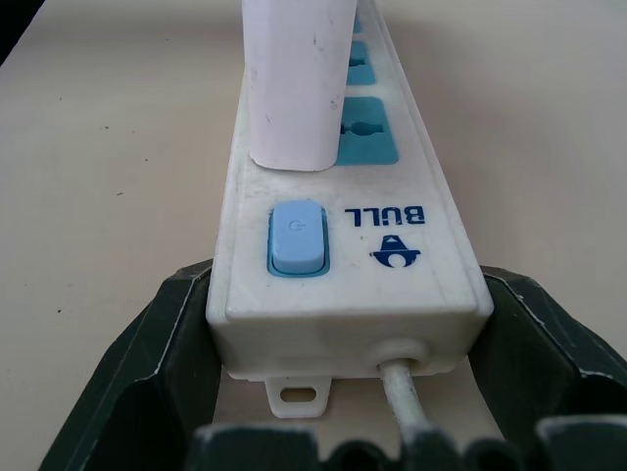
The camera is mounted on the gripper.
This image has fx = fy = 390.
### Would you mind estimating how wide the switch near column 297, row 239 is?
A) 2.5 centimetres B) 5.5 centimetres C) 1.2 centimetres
C) 1.2 centimetres

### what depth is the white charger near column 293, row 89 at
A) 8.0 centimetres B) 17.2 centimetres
A) 8.0 centimetres

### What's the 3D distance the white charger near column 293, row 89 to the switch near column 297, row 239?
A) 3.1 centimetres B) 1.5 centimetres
A) 3.1 centimetres

